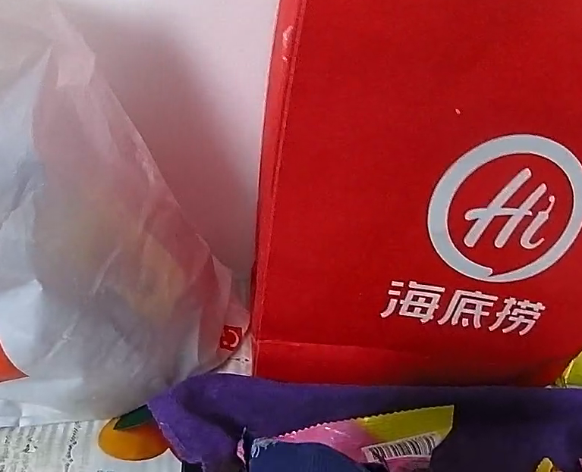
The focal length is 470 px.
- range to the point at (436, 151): 18.5 centimetres
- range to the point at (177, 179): 29.5 centimetres
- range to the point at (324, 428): 20.5 centimetres
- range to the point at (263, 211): 22.2 centimetres
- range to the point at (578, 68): 15.6 centimetres
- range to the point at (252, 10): 23.7 centimetres
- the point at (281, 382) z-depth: 24.8 centimetres
